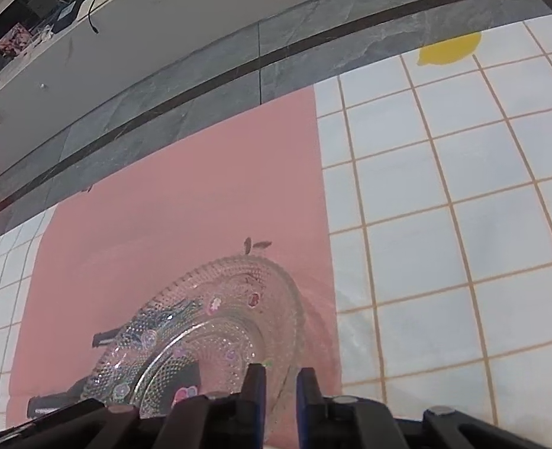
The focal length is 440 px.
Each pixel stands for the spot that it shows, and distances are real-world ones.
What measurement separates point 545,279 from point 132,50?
1.396m

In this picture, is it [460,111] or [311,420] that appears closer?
[311,420]

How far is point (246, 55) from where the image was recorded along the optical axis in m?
1.193

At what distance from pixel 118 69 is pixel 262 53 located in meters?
0.526

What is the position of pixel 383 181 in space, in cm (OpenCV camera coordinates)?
(6.3, -2.6, 25.6)

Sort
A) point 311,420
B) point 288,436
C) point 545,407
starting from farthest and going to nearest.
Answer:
point 288,436 → point 545,407 → point 311,420

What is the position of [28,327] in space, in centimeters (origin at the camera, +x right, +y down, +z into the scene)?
(-22.6, 8.8, 35.1)

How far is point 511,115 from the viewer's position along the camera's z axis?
0.238m

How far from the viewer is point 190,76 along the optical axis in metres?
1.273

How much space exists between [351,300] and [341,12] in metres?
1.092

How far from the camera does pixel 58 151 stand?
1.475 m

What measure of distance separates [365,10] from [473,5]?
28.8 centimetres

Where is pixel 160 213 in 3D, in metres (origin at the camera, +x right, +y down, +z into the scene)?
(-0.090, -0.010, 0.337)

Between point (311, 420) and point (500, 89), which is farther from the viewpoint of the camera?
point (500, 89)

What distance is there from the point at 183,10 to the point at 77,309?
3.735ft

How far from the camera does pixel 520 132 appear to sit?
229 mm

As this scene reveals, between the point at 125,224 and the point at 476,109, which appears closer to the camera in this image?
the point at 476,109

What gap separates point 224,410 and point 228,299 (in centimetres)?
14.3

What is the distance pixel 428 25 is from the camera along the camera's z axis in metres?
0.939

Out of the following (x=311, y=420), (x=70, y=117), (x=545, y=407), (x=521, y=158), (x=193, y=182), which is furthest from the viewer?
(x=70, y=117)

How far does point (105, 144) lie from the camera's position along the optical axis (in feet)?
4.306

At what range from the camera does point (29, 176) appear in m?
1.523

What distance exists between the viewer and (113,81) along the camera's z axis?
54.90 inches
